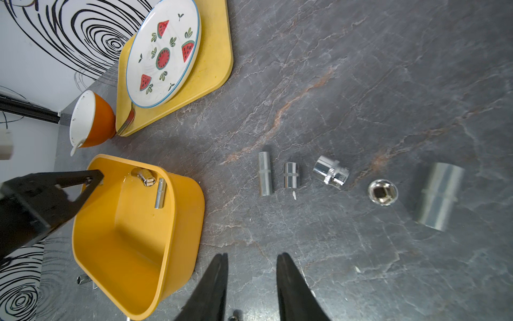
The yellow tray at 211,71: how far in front of the fingers, along the direction the hand points?
Answer:
250mm forward.
Tell me whether the yellow tray at 211,71 is left or right of the end effector.
Answer:
Left, judging by the image.
Identify whether the end effector should move up or down in the wrist image to point at the yellow tray at 211,71.
Answer:
Up.
